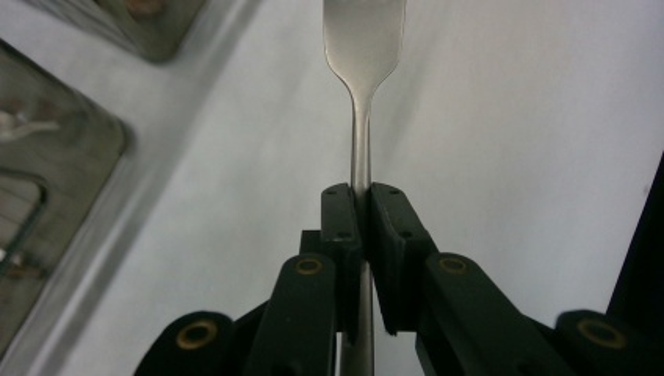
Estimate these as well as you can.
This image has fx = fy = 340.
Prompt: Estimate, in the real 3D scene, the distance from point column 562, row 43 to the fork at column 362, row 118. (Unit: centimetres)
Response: 16.2cm

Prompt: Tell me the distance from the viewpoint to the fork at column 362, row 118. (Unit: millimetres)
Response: 86mm

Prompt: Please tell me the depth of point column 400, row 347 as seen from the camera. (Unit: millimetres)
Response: 149mm

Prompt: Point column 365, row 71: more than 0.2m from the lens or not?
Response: No

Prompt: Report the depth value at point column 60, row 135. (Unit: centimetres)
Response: 11.6cm

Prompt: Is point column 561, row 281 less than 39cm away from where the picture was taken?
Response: Yes

